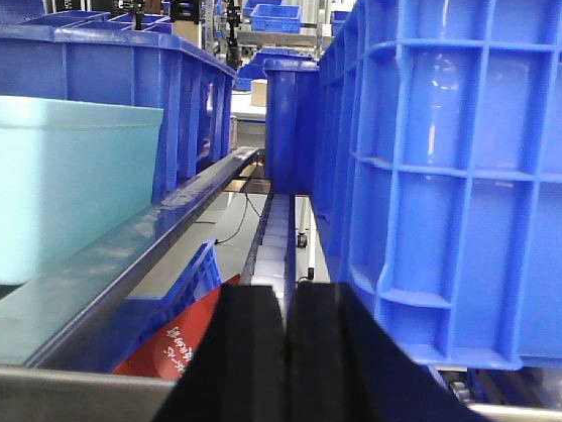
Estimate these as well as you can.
Need depth of the point at (153, 132) from the camera.
A: 47.4 centimeters
B: 190.5 centimeters
C: 23.6 centimeters
D: 95.0 centimeters
A
How far is the point at (57, 268) from me, looking through this camera?
A: 28.0 centimeters
B: 39.9 centimeters
A
Answer this for the image: the point at (83, 135) closer to the camera than the point at (369, 322)?
A: No
B: Yes
A
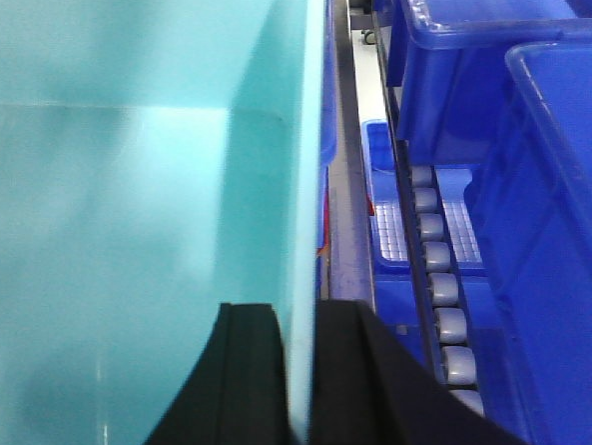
Need depth of the point at (21, 149) from the camera.
A: 93.8 centimeters
B: 23.4 centimeters
C: 46.9 centimeters
D: 187.6 centimeters
B
How far is the point at (282, 372) from me, looking through this camera?
A: 2.6 centimeters
B: 1.4 centimeters
C: 9.1 centimeters
D: 4.8 centimeters
C
Answer this for the image: the point at (469, 2) closer to the camera than the point at (178, 149)?
A: Yes
B: No
B
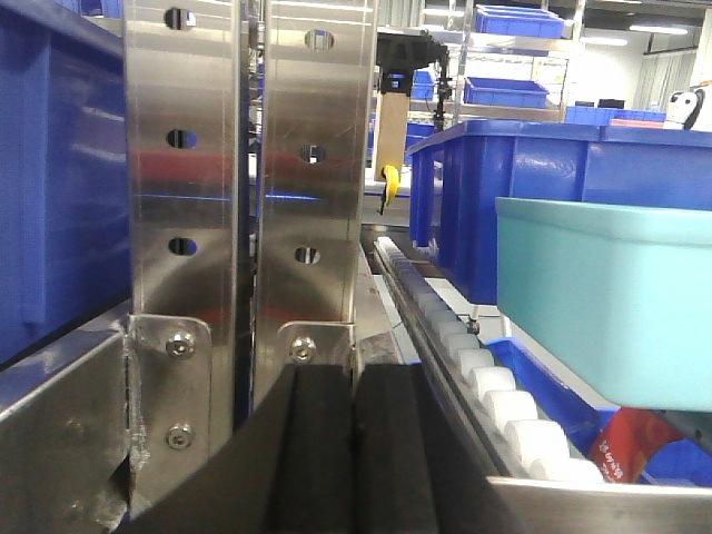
Need depth of the point at (216, 151) from the camera.
A: 47.7 centimeters
B: 93.0 centimeters
C: 24.4 centimeters
D: 12.5 centimeters
C
How far is the point at (674, 225) from me, looking through this camera?
A: 92.4 centimeters
B: 49.4 centimeters
C: 14.2 centimeters
D: 26.5 centimeters
D
